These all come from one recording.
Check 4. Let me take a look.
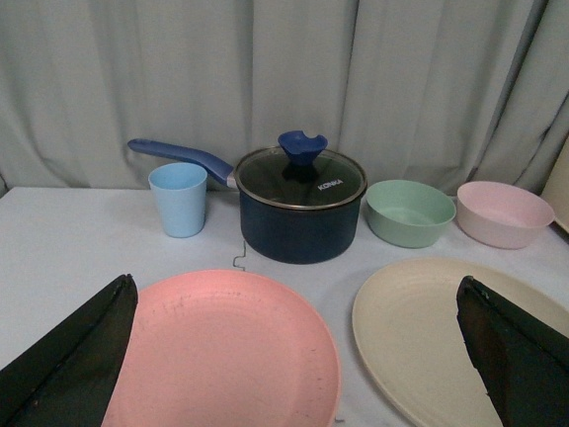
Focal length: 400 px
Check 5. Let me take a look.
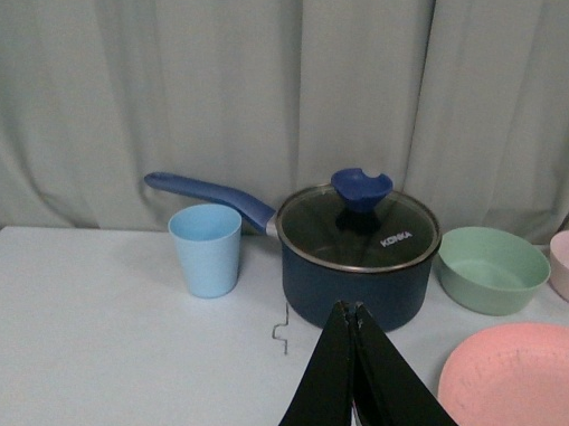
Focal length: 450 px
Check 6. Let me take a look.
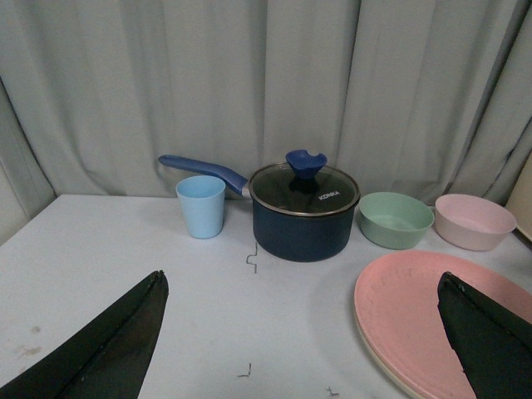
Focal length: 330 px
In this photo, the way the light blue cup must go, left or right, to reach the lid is right.
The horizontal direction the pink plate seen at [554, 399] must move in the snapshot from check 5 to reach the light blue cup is left.
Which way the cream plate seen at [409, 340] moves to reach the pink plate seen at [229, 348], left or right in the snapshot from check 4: left.
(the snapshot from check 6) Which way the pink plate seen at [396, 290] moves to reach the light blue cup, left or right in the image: left.
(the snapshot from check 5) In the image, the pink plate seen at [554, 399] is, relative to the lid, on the right.
